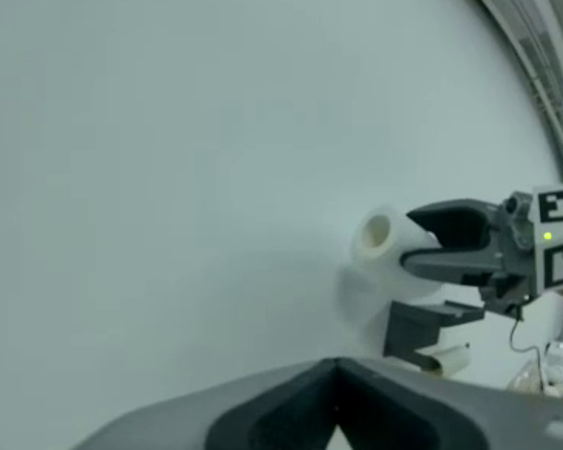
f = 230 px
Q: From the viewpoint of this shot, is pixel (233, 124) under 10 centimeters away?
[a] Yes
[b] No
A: [b]
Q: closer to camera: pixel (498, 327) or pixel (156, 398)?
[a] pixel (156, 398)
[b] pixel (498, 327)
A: [a]
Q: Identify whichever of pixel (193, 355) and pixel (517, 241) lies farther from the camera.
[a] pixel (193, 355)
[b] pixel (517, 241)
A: [a]
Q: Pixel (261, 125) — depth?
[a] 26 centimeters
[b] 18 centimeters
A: [a]
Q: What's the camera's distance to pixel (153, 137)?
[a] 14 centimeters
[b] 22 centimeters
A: [b]
